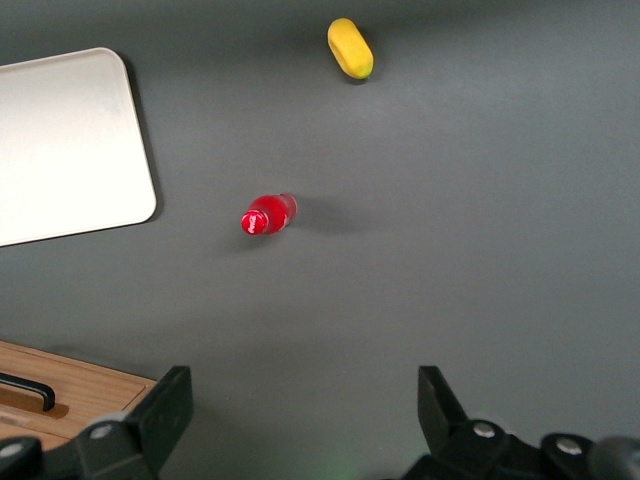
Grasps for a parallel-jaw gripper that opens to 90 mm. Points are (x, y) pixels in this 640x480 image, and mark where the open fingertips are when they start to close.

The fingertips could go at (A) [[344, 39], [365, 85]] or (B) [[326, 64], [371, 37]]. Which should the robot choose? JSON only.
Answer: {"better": "B", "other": "finger_hits_object"}

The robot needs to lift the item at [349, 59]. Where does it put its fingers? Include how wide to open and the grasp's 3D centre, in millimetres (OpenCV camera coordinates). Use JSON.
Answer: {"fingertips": [[330, 64], [367, 38]], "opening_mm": 64, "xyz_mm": [36, -272, 551]}

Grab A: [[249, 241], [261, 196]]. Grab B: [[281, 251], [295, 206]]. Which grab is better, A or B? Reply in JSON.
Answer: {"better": "A", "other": "misses"}

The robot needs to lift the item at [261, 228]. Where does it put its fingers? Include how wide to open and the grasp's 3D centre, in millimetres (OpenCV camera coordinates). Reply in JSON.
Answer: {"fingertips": [[258, 196], [264, 243]], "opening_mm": 58, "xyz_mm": [-76, -24, 468]}

